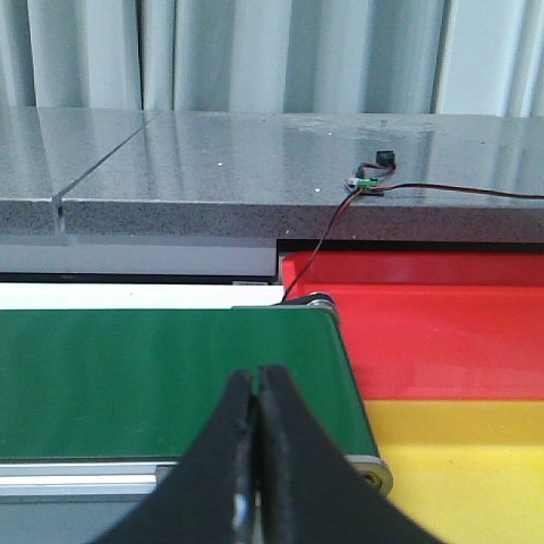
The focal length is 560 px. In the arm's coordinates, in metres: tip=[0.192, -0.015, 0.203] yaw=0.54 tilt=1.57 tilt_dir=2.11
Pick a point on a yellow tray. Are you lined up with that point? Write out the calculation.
Yellow tray: pixel (508, 455)
Spot straight below the gripper: below the image
Gap right in the image ≈ 0.157 m
Gap up in the image ≈ 0.202 m
Image right, in the arm's axes = (cos(yaw), sin(yaw)) = (cos(0.54), sin(0.54)) = (0.858, 0.514)
Image up, in the arm's axes = (-sin(yaw), cos(yaw)) = (-0.514, 0.858)
Move = gap right × image right + gap up × image up = 0.157 × (0.858, 0.514) + 0.202 × (-0.514, 0.858) = (0.031, 0.254) m
New position = tip + move = (0.192, -0.015) + (0.031, 0.254) = (0.223, 0.239) m
Distance to move = √(0.031² + 0.254²) = 0.256 m
Lined up (within 0.02 m)? 0.256 ≥ 0.02, so no
